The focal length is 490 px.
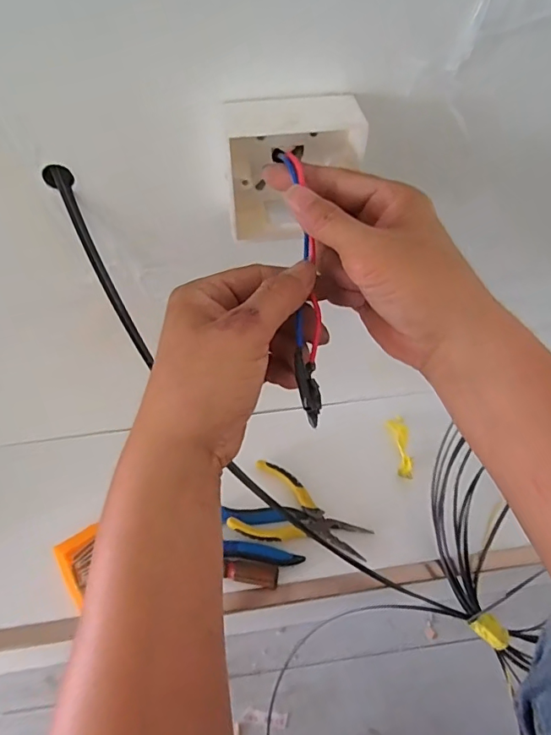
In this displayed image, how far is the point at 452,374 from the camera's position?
0.28 metres

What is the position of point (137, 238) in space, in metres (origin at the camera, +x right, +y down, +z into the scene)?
(-0.109, -0.101, 0.382)

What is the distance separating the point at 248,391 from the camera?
0.25 meters

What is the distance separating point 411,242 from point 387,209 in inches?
1.18

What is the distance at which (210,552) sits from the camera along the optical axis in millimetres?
255

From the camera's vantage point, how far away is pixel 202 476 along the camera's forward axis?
25.5 cm

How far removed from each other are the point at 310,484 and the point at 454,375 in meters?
0.37

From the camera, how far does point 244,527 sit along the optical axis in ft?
1.78

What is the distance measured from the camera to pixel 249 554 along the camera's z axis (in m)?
0.54

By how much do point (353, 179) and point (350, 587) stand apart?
42.6cm

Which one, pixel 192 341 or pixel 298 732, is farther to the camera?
pixel 298 732

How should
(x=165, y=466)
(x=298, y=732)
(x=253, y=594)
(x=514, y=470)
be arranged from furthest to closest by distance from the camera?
(x=298, y=732) → (x=253, y=594) → (x=514, y=470) → (x=165, y=466)

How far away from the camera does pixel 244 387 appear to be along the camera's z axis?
0.805 ft

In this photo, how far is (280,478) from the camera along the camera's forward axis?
57.7cm

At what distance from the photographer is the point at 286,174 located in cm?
29.2

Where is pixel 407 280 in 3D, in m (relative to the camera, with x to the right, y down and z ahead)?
(0.070, -0.046, 0.258)

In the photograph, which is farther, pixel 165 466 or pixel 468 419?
pixel 468 419

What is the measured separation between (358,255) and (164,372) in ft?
0.40

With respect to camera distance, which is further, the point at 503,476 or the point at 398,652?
the point at 398,652

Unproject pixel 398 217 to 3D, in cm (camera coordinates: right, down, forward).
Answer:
(6.9, -8.4, 27.1)

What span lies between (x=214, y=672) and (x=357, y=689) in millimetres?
492

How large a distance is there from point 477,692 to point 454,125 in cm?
66.1

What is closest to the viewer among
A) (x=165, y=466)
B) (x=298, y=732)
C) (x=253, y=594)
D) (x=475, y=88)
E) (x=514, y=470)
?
(x=165, y=466)
